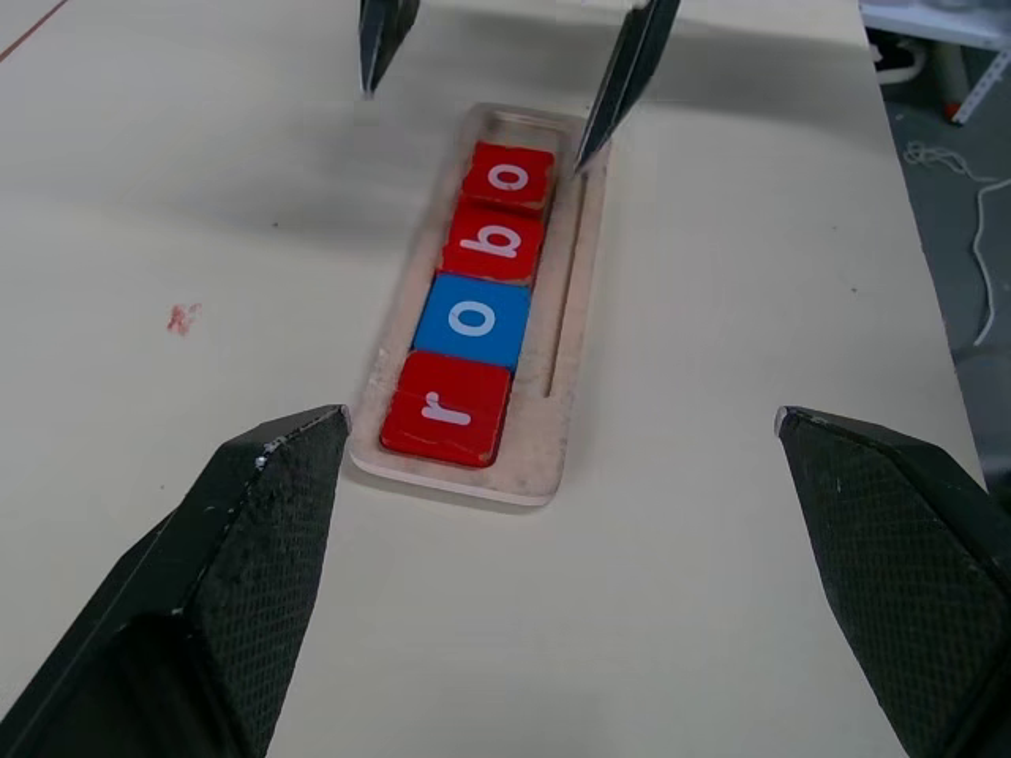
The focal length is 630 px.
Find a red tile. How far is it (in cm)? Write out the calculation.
Pixel: (447, 409)
Endpoints: (393, 398), (503, 421)
Size in the image = √((503 − 393)² + (421 − 398)²) = 112 px
Physical size ≈ 3.1 cm
Depth = focal length × physical size / size in the image = 630 × 3.1 / 112 = 17.4 cm
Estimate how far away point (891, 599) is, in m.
0.071
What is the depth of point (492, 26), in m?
0.288
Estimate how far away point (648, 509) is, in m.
0.170
